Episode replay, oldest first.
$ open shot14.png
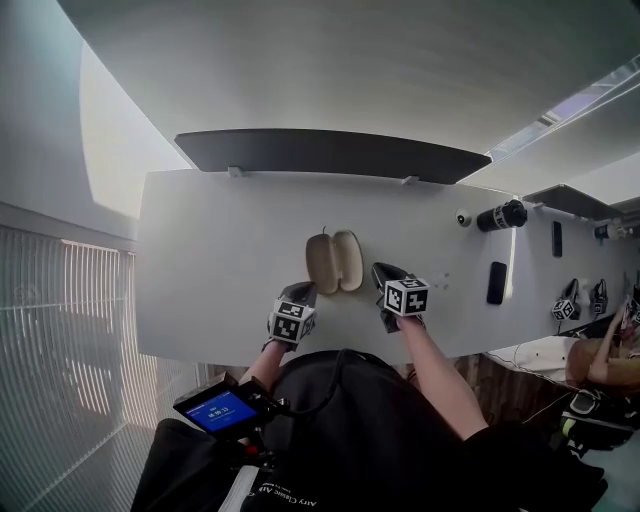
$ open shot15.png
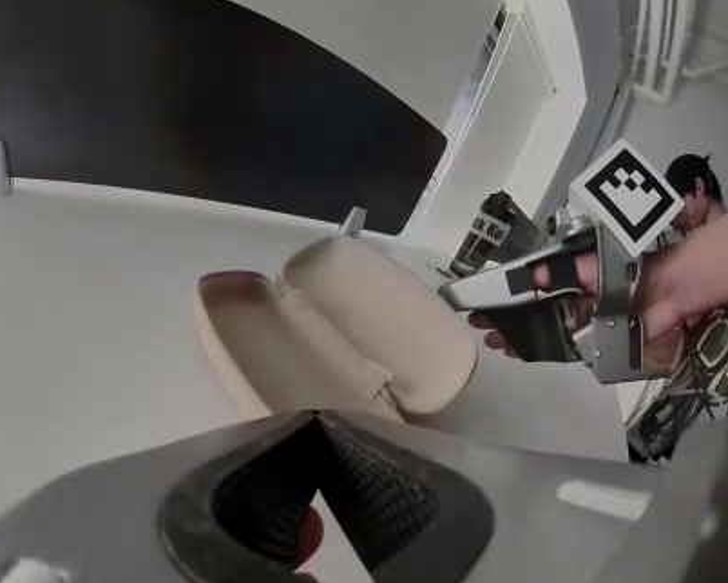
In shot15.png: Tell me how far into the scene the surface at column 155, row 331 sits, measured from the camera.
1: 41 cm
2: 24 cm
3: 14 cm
3: 14 cm
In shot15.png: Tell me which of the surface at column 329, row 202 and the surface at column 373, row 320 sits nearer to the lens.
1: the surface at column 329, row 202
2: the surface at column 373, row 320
2: the surface at column 373, row 320
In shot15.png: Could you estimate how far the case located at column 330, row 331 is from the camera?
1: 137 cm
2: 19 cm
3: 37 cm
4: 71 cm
2: 19 cm
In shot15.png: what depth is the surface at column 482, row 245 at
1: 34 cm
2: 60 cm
2: 60 cm
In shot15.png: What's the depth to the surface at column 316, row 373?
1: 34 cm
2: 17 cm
2: 17 cm
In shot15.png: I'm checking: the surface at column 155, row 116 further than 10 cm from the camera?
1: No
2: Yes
2: Yes
